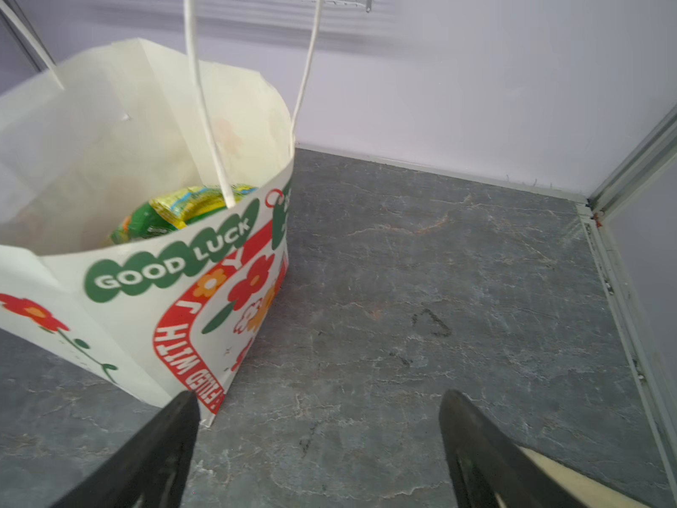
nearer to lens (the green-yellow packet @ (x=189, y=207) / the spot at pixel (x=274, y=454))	The green-yellow packet @ (x=189, y=207)
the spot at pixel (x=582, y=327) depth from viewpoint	40.1 cm
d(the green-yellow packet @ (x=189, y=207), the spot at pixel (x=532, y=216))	53.6 cm
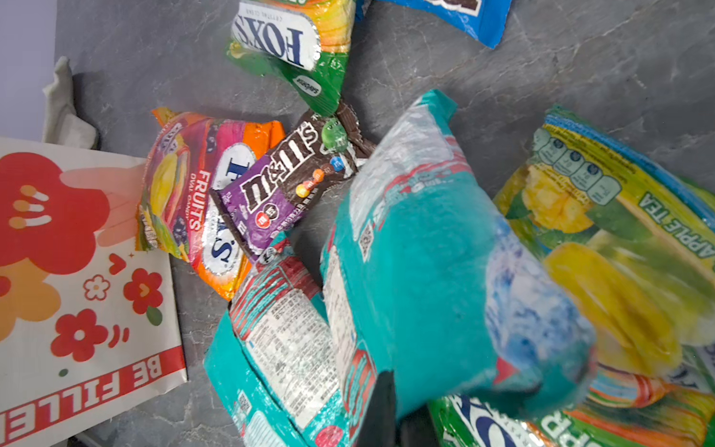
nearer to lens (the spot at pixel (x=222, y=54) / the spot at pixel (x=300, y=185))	The spot at pixel (x=300, y=185)
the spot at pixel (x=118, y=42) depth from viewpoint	44.1 cm
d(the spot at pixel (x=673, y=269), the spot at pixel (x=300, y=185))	18.8 cm
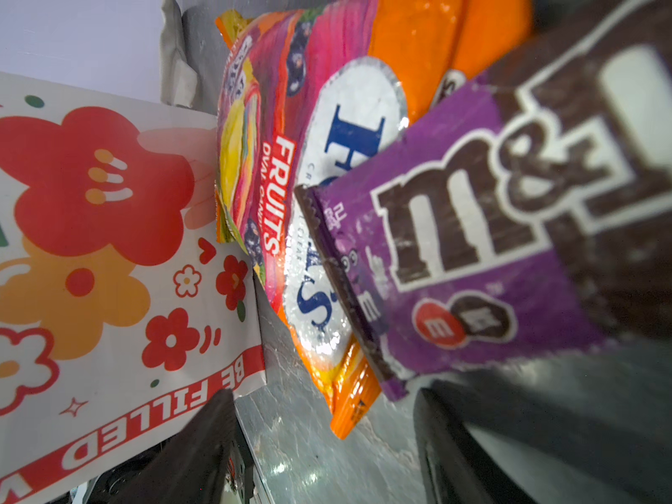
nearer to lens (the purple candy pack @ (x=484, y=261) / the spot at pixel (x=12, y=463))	The purple candy pack @ (x=484, y=261)
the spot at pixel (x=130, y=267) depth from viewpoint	15.4 cm
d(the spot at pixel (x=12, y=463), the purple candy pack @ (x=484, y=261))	20.1 cm
